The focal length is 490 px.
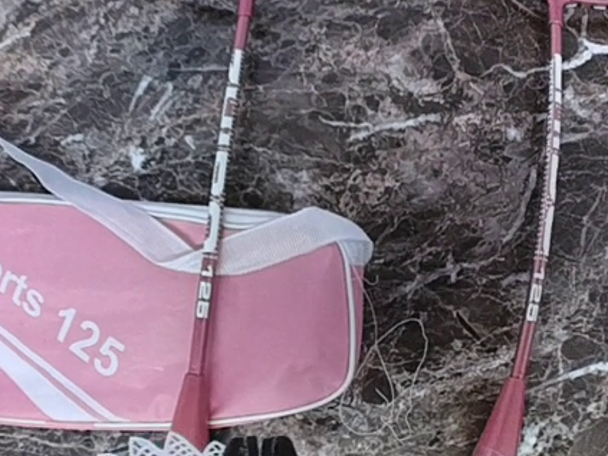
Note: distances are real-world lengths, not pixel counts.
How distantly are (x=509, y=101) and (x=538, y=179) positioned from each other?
0.142 ft

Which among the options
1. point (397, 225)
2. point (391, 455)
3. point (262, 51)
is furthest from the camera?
point (262, 51)

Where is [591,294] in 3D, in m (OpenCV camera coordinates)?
(0.139, 0.033, 0.211)

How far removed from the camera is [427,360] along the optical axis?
214mm

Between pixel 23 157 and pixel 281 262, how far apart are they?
0.531 feet

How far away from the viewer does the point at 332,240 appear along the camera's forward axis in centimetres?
20.8

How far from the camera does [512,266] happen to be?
0.22 metres

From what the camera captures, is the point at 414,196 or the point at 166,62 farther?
the point at 166,62

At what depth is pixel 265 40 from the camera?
260mm

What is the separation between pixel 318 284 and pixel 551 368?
0.387 feet

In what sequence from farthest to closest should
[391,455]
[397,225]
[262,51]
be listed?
[262,51], [397,225], [391,455]

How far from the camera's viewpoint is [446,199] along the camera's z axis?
0.751 feet

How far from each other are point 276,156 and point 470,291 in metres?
0.11

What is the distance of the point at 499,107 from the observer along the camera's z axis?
23.6cm

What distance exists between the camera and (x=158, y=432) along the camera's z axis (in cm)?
21.7

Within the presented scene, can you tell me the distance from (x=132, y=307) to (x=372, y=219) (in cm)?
12.1

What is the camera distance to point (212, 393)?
0.21 meters

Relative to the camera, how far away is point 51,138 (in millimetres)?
262

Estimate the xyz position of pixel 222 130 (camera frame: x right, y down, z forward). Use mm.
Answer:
(-39, -46, 229)

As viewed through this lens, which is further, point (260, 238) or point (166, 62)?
point (166, 62)

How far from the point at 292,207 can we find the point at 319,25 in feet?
0.35

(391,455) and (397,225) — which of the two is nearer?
(391,455)

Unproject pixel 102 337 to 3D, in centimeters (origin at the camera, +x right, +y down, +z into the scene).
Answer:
(-9.7, 5.4, 22.3)
